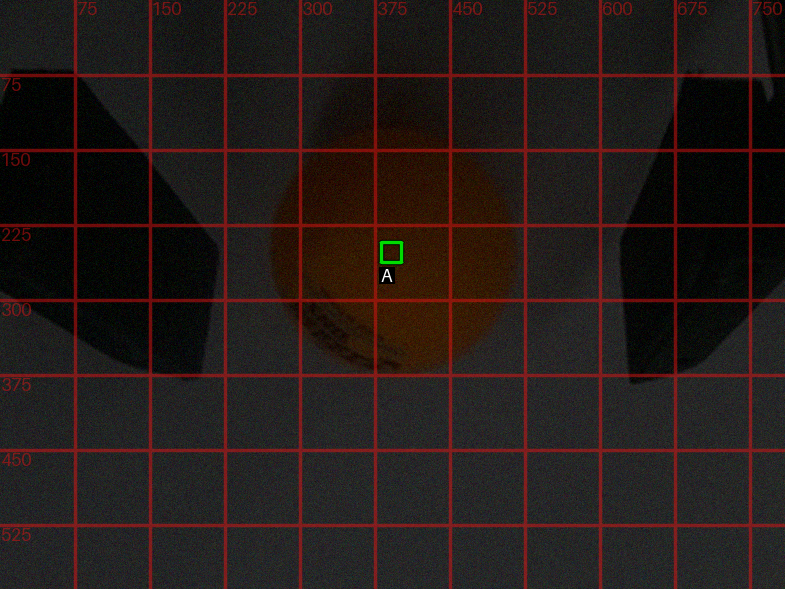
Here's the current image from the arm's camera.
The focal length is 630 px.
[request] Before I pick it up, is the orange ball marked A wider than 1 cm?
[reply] Yep.
